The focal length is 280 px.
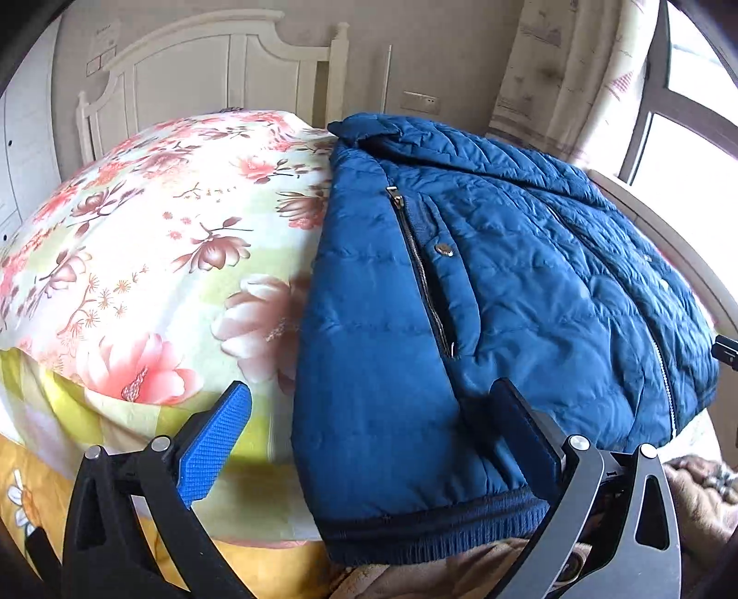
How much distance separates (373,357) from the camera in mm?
120

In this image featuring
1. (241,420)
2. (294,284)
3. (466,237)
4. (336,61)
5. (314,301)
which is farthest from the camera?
(336,61)

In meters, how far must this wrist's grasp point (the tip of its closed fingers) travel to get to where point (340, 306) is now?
0.04

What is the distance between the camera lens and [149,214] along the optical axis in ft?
0.56

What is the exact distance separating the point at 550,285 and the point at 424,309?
9.3 cm

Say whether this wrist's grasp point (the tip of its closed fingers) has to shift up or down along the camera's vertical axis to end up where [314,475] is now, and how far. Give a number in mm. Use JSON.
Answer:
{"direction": "down", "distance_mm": 24}

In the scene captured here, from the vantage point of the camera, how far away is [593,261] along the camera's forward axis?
0.663 feet

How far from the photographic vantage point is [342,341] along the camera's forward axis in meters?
0.12

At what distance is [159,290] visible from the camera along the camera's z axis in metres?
0.15

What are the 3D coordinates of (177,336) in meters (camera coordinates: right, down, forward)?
(-0.107, 0.017, 0.131)

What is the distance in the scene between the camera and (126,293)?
0.13 m

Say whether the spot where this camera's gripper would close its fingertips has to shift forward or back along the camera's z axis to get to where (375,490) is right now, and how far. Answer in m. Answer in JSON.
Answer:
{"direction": "back", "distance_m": 0.049}

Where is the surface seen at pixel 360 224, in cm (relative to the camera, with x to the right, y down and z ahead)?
(-0.7, -5.5, 19.0)

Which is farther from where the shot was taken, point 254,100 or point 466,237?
point 254,100

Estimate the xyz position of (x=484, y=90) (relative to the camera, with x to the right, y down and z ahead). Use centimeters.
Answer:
(52.9, -99.9, 96.8)

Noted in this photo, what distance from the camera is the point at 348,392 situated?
0.11 m

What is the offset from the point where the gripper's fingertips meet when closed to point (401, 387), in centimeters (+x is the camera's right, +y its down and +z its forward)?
(1.2, -0.2, -2.0)

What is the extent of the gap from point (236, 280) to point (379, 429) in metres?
0.13

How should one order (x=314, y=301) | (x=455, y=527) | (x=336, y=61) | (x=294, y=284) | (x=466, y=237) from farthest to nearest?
1. (x=336, y=61)
2. (x=466, y=237)
3. (x=294, y=284)
4. (x=314, y=301)
5. (x=455, y=527)

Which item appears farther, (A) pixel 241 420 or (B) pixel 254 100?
(B) pixel 254 100

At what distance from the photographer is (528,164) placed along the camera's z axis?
35.7 cm

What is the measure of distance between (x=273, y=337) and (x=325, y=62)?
123.8 centimetres

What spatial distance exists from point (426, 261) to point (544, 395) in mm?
106

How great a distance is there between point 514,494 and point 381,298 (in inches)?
4.29

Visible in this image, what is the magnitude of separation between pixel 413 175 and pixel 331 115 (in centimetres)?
101.0

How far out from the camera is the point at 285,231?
0.21 m
